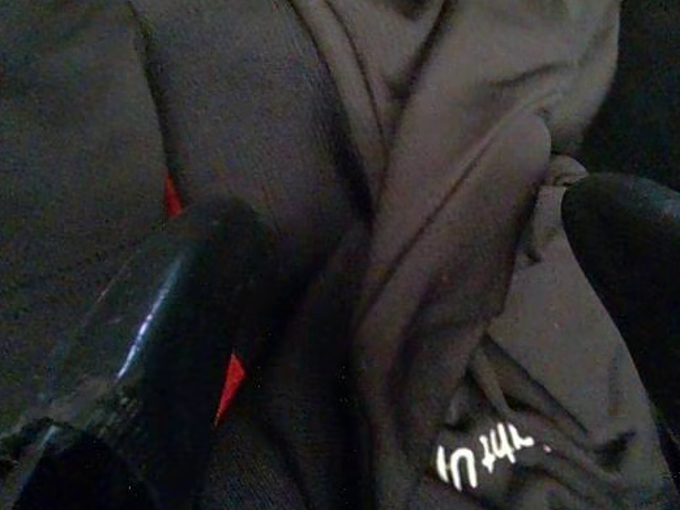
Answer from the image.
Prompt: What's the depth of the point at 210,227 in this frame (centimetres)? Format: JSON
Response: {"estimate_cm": 7.7}

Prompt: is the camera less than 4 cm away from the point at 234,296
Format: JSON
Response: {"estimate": false}

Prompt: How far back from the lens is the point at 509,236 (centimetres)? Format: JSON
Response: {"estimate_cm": 11.8}

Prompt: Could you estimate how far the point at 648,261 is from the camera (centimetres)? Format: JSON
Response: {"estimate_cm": 8.2}

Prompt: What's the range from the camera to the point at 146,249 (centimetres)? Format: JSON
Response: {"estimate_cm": 6.8}

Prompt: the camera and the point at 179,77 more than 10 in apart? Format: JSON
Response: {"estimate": false}

